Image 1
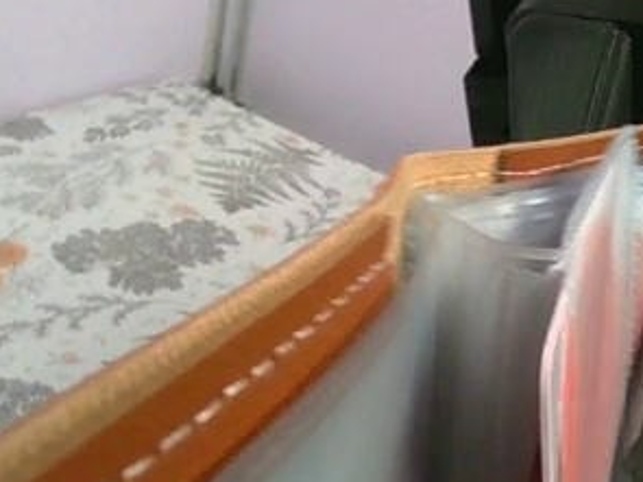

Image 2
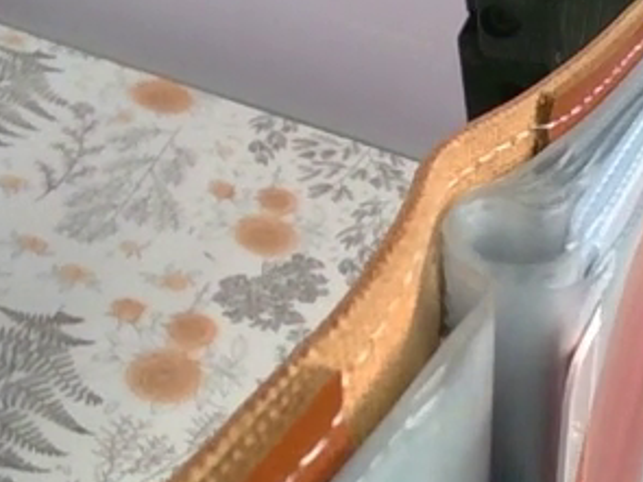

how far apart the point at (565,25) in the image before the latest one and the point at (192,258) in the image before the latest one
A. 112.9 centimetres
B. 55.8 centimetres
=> B
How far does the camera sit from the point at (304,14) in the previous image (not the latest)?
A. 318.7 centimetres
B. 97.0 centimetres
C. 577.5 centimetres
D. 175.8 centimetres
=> B
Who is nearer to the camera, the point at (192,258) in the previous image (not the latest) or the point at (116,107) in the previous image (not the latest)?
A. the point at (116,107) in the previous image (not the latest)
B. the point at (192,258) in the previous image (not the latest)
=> B
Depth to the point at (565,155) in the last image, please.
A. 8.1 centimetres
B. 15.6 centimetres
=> A
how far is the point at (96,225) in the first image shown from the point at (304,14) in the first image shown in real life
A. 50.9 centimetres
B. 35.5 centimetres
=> B
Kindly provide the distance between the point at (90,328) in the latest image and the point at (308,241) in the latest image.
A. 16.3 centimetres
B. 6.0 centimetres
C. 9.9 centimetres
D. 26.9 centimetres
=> A
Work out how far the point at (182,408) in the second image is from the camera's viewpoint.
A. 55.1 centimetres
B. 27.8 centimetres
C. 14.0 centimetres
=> A
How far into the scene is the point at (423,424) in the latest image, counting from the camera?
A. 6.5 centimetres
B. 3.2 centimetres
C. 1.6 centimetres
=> A
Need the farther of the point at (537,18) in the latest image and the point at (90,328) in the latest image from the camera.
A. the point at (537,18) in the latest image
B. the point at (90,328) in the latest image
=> B
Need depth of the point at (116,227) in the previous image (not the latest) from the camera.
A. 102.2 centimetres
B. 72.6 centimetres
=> B
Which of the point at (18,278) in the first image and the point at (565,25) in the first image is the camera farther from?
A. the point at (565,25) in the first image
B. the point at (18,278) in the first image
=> B
